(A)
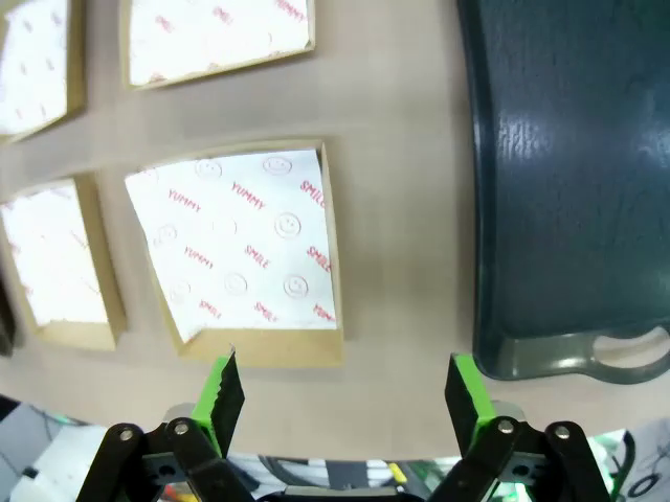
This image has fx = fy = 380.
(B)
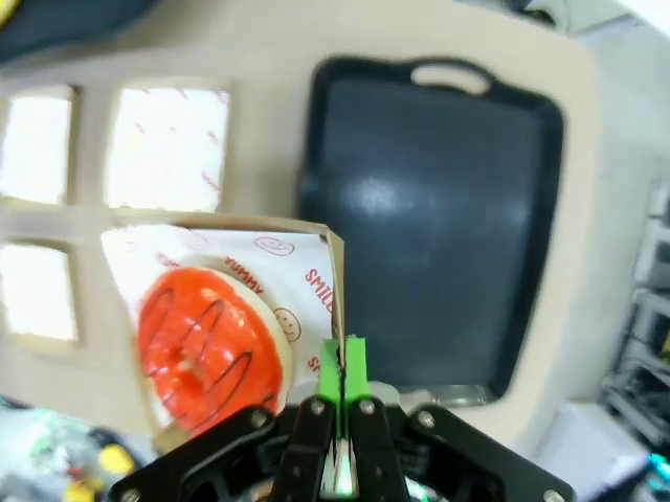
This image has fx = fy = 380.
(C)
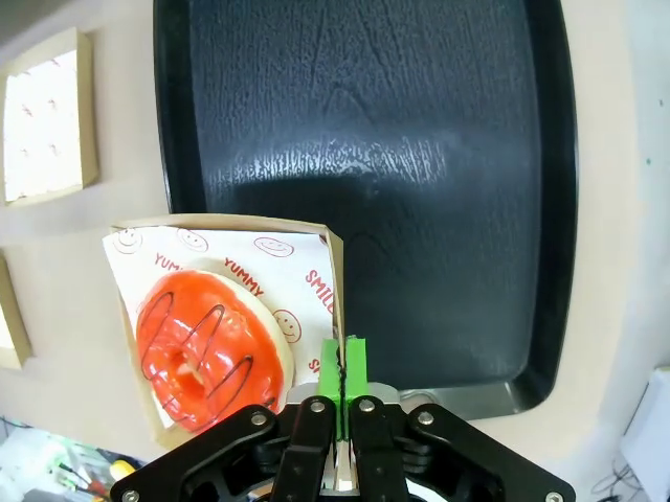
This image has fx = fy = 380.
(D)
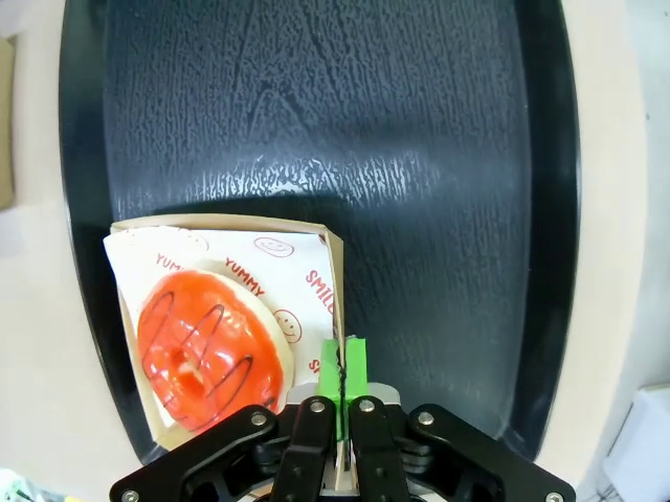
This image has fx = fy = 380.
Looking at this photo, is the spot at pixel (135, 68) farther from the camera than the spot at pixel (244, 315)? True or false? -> True
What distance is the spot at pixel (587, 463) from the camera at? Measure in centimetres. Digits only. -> 25.0
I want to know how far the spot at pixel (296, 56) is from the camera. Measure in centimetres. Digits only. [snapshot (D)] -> 18.3
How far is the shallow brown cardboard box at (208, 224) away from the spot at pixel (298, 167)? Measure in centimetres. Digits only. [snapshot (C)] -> 12.0
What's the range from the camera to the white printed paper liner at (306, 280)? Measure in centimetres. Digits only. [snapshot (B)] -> 14.7
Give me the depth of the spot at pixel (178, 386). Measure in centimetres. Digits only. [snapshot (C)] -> 16.2
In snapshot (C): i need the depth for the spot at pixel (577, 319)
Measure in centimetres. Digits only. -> 27.8
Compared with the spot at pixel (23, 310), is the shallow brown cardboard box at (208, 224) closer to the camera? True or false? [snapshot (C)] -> True
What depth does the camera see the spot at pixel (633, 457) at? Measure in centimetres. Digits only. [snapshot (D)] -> 110.0
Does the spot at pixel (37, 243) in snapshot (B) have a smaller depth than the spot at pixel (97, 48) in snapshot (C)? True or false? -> False
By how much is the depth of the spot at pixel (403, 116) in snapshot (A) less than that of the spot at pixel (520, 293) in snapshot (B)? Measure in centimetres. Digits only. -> 20.6
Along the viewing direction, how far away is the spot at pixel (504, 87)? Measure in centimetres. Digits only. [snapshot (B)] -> 35.1
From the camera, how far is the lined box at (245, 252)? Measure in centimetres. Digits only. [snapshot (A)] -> 26.5
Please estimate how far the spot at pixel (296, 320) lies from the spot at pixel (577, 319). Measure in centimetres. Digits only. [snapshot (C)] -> 25.7
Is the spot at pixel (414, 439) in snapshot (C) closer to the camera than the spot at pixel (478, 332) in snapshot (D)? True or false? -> True
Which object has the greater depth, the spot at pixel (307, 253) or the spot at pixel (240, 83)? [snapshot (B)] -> spot at pixel (240, 83)
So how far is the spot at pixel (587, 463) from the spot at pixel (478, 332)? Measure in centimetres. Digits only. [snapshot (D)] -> 19.9
